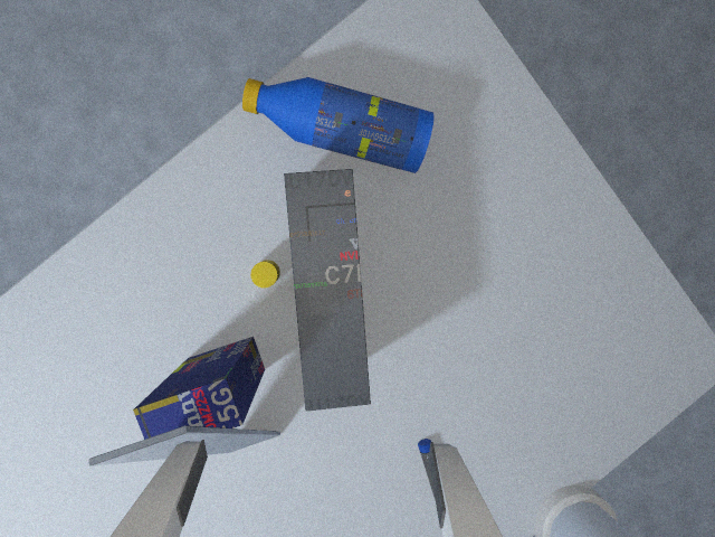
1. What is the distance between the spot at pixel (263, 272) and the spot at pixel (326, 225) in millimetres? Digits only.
117
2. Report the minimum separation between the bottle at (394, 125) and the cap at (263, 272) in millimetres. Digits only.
121
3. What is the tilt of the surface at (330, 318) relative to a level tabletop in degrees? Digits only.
0
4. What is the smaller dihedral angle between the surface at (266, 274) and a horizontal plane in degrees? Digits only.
0
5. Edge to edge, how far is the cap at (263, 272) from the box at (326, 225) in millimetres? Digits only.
21
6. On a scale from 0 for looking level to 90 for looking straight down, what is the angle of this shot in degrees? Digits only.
83
